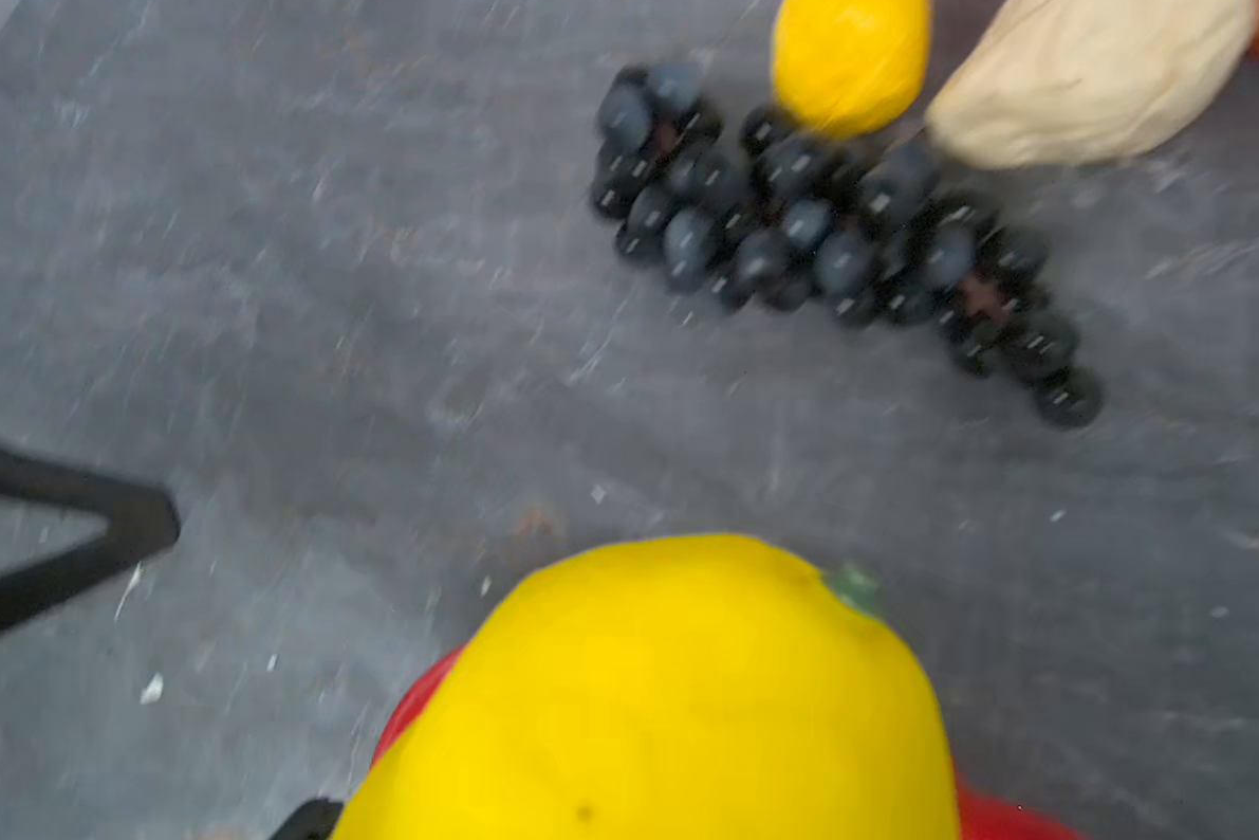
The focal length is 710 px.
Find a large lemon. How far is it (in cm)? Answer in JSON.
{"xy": [856, 8], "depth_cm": 23.5}
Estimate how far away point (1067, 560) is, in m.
0.22
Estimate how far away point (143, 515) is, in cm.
17.3
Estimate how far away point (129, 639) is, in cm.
29.9
